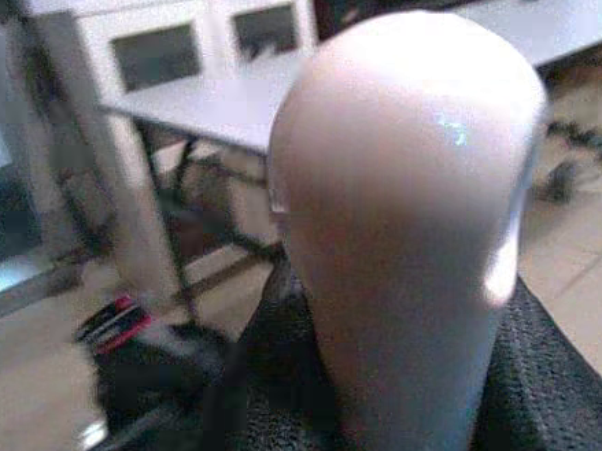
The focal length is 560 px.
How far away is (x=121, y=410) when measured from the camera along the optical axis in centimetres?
94.9

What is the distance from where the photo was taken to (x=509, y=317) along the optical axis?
0.066 meters

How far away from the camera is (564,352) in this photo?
63 millimetres

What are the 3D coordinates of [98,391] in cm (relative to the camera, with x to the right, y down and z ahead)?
(-34.6, 28.5, 97.6)

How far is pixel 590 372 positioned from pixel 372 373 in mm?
27

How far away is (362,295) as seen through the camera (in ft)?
0.181

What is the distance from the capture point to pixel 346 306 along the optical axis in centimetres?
5.6

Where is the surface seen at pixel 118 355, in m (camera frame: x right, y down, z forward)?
(-0.314, 0.226, 0.986)

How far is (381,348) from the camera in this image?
2.20 inches

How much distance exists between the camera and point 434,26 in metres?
0.062

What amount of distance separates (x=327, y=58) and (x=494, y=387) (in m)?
0.042

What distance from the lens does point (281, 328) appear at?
66 millimetres

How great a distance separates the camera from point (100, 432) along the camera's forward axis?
1.184 metres

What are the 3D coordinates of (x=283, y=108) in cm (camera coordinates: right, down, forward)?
(-0.2, -1.3, 6.5)
